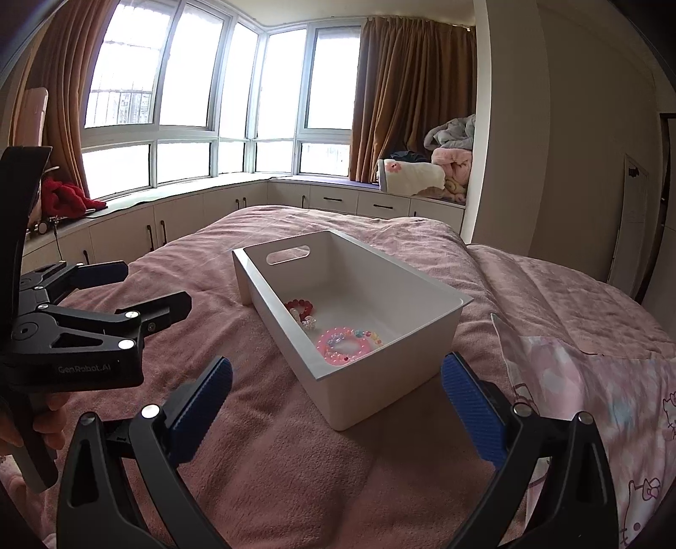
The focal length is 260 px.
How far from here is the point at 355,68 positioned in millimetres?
1780

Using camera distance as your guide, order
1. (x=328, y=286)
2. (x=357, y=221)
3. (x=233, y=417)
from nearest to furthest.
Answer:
1. (x=233, y=417)
2. (x=328, y=286)
3. (x=357, y=221)

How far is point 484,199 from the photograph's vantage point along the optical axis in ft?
3.87

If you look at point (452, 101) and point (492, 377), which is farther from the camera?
point (452, 101)

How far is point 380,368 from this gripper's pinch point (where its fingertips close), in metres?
0.08

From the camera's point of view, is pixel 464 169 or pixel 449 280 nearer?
pixel 449 280

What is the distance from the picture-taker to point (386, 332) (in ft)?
1.17

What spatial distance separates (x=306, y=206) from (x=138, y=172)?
4.231ft

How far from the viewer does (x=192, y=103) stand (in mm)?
1495

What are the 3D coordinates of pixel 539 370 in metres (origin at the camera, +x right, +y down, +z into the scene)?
(0.275, 0.123, 0.259)

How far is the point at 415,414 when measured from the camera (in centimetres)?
22.7

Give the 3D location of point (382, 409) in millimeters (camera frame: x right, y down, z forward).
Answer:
(46, 131, 239)

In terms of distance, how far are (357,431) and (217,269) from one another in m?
0.42

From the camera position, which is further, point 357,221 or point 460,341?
point 357,221

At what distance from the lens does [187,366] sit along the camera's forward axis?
0.897ft

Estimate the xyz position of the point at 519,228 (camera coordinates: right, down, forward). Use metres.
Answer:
(1.019, -0.292, 1.170)

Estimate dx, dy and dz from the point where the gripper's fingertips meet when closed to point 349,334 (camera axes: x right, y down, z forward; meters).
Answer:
(0.015, 0.036, 0.214)

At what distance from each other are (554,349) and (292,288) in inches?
18.04

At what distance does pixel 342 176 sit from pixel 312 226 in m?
1.71

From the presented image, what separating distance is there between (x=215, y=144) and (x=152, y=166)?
0.70 meters

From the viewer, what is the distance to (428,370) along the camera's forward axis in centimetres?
25.5

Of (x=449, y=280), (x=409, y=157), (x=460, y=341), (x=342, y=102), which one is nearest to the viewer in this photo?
(x=460, y=341)

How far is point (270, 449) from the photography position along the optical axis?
197 mm

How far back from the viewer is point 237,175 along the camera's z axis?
81.80 inches

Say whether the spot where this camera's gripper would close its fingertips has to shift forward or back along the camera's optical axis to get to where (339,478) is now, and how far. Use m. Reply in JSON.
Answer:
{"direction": "forward", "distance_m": 0.041}

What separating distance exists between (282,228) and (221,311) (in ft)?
1.30

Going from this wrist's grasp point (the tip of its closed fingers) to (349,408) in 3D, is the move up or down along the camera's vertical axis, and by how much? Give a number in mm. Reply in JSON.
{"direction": "down", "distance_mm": 73}
